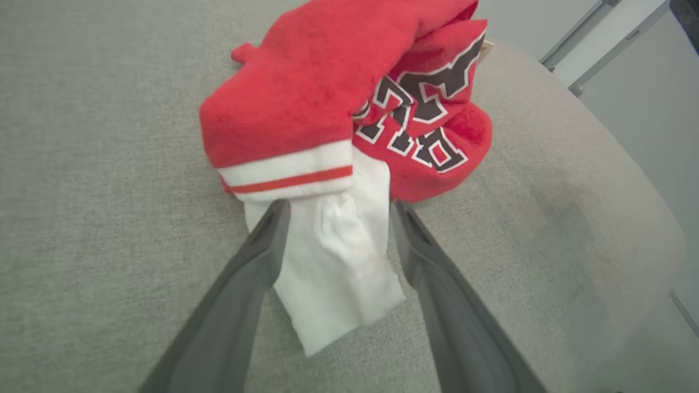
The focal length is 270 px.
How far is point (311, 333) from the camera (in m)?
0.117
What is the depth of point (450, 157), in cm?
17.0
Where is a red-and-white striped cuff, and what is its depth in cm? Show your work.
Pixel: (307, 172)
Edges: (283, 154), (293, 197)
Span in pixels = sqrt((293 - 283)^2 + (197 - 154)^2) = 44 px
Real span: about 1.7 cm
Depth = focal length * real span / span in pixels = 270 * 1.7 / 44 = 10.4 cm
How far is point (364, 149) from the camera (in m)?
0.152
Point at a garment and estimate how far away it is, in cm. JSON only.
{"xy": [343, 104], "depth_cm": 9.8}
